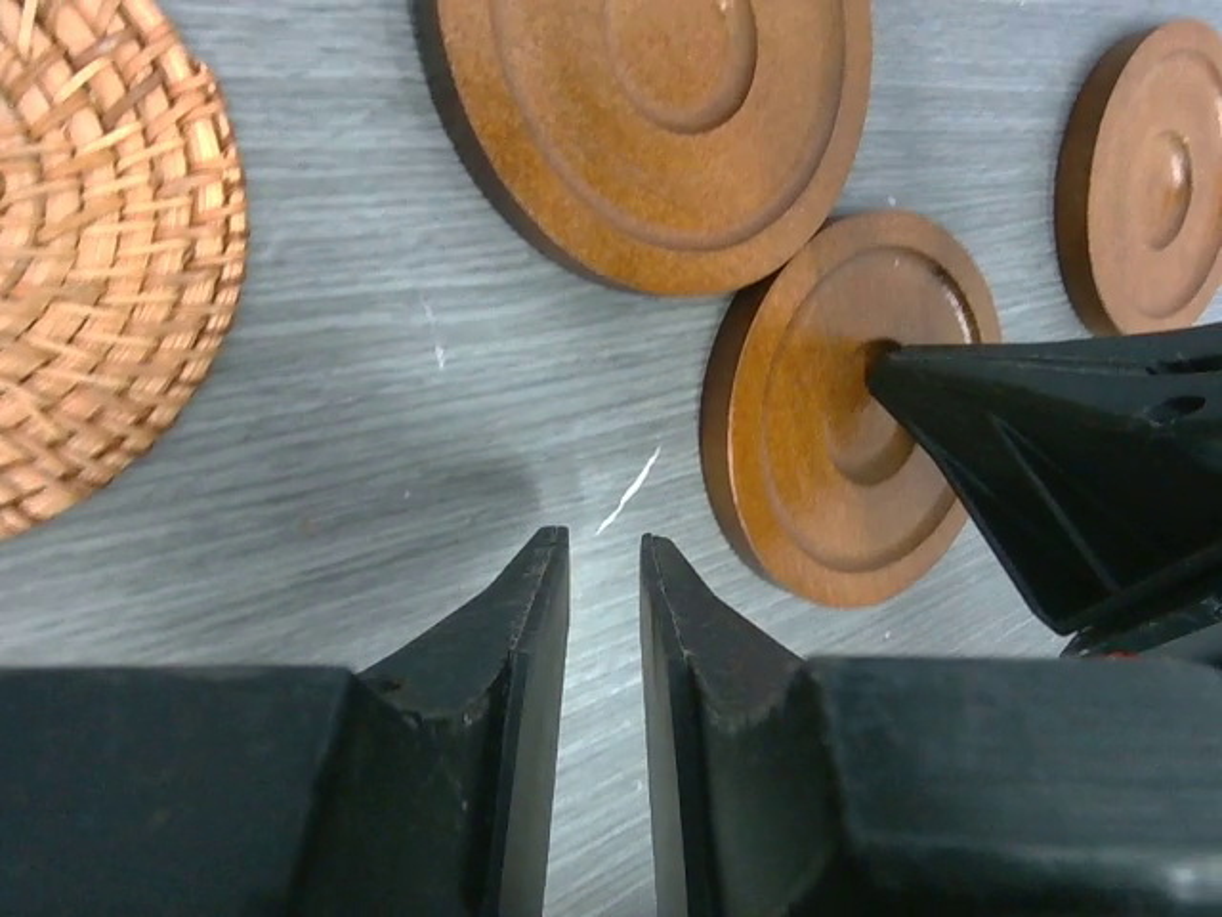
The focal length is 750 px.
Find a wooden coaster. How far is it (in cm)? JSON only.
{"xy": [825, 495], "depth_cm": 20.1}
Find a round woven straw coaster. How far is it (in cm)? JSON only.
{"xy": [121, 172], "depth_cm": 11.5}
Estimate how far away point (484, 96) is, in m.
0.135
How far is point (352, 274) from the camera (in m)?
0.139
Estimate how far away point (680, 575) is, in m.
0.116
